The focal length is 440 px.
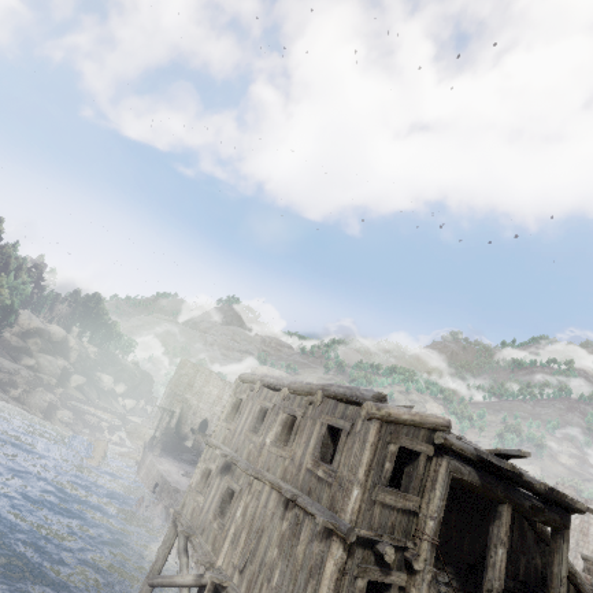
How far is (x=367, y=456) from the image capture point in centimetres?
1066

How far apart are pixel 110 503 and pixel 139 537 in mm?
5603

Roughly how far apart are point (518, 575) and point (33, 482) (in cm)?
2841

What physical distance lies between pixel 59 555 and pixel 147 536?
304 inches

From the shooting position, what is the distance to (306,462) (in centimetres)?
1224

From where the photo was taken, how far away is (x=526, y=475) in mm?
11735

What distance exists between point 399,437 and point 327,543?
282cm

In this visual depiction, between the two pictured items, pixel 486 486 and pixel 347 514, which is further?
pixel 486 486

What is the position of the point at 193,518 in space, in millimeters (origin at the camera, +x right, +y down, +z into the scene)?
(-3801, 7851, 16018)

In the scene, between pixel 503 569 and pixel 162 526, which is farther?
pixel 162 526

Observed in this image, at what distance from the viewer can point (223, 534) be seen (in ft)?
45.5

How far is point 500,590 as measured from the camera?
38.7ft

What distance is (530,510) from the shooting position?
1282 centimetres

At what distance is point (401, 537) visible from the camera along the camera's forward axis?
11.0 m

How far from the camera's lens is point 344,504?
10.3 m

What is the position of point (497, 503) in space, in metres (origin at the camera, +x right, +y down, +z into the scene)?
(4.98, 5.20, 12.47)

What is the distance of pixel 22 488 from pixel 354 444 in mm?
26341

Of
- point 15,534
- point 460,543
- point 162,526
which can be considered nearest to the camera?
point 460,543

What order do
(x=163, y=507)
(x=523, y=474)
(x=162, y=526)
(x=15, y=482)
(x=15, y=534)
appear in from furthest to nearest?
1. (x=163, y=507)
2. (x=162, y=526)
3. (x=15, y=482)
4. (x=15, y=534)
5. (x=523, y=474)

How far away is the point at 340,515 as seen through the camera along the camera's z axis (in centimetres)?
1028

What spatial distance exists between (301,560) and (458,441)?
15.2ft

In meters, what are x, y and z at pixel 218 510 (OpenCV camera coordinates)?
(-2.71, 6.98, 14.88)

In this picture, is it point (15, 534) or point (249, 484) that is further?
point (15, 534)
